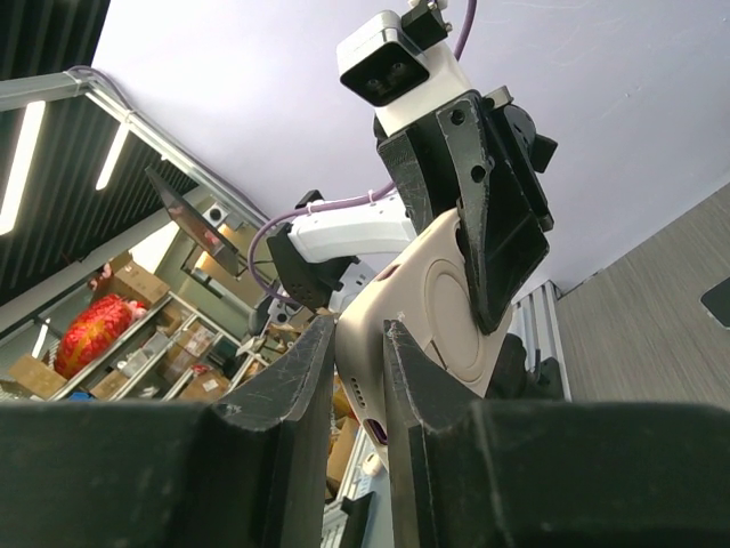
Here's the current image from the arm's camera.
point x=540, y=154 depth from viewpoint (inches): 14
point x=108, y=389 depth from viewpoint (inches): 139
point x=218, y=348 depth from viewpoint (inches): 171
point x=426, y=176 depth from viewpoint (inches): 10
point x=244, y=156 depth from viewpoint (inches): 34
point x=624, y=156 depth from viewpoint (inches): 27
